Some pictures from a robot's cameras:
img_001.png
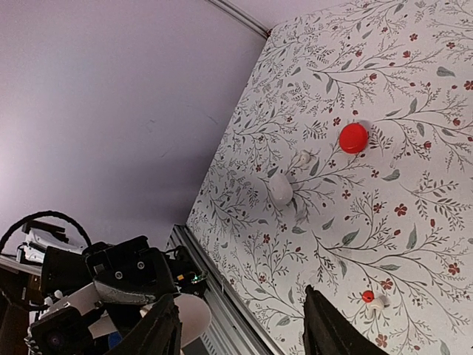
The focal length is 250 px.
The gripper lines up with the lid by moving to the right.
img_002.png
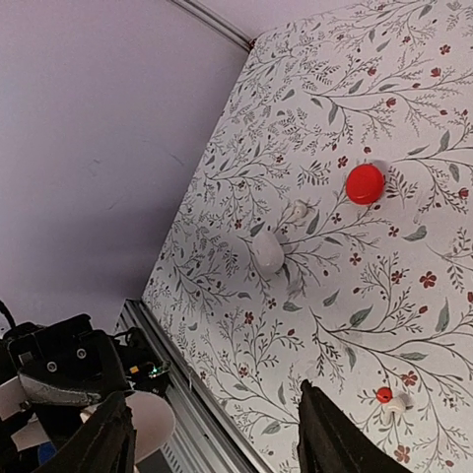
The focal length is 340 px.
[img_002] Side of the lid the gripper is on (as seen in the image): left
